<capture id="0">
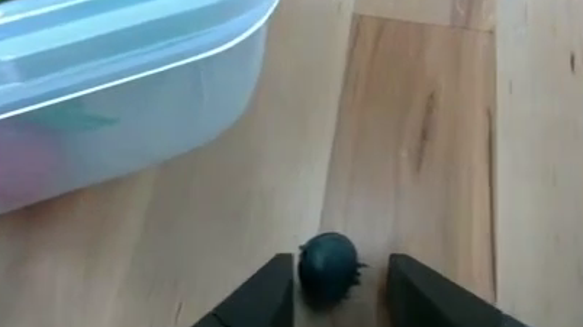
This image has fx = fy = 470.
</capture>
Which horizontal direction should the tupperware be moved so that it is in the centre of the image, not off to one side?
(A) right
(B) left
(A)
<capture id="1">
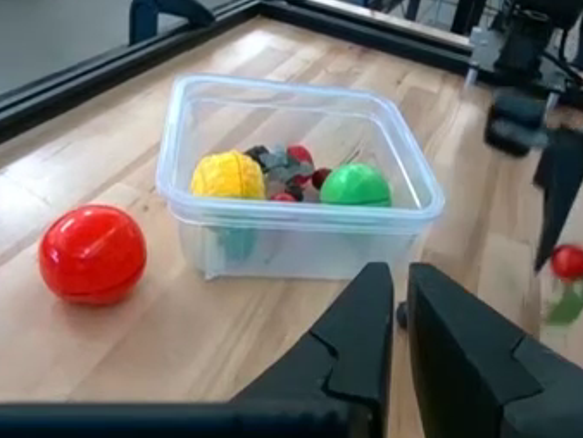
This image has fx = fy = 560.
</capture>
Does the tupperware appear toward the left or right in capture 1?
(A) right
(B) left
(A)
